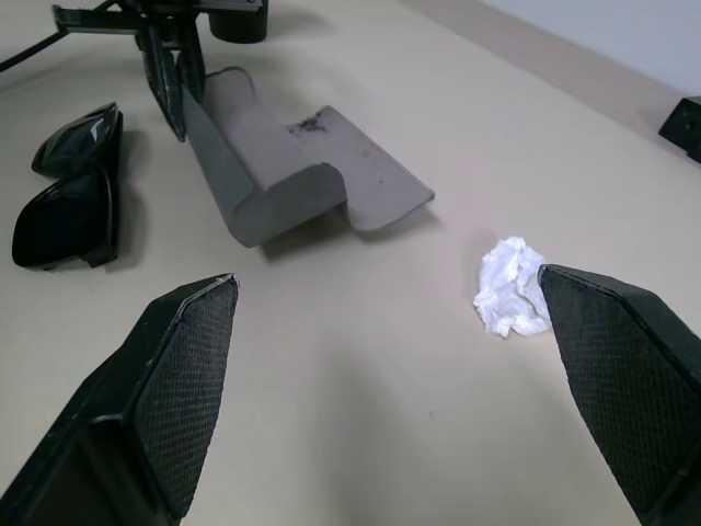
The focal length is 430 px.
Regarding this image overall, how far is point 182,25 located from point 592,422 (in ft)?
1.001

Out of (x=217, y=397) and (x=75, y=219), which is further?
(x=75, y=219)

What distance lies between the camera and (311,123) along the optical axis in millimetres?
339

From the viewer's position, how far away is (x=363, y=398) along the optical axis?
0.182 metres

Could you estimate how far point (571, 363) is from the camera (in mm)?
86

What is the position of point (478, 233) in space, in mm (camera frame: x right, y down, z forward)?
(82, -18, 272)

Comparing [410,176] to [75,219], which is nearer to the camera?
[75,219]

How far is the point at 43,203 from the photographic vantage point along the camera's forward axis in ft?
0.728

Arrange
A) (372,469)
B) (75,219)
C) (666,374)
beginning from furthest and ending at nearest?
(75,219), (372,469), (666,374)

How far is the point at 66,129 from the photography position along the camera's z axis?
266 millimetres

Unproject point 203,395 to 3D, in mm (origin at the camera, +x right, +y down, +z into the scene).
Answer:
(-26, 24, 76)

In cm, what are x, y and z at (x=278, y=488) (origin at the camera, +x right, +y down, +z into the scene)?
(-2.4, 8.0, 15.1)

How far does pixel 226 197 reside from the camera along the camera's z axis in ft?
0.725

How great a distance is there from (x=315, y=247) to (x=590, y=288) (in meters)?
0.177

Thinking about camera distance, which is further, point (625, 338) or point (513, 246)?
point (513, 246)

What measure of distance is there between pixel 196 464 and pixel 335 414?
0.109m

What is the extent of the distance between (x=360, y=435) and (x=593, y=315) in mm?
116

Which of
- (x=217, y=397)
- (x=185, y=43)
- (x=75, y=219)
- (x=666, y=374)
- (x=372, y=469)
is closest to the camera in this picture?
(x=666, y=374)

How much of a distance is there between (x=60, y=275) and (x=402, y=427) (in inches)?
6.94

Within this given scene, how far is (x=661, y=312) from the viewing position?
0.223ft

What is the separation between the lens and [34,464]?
0.051m

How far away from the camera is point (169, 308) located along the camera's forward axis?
0.073m

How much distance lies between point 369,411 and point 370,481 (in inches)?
1.09
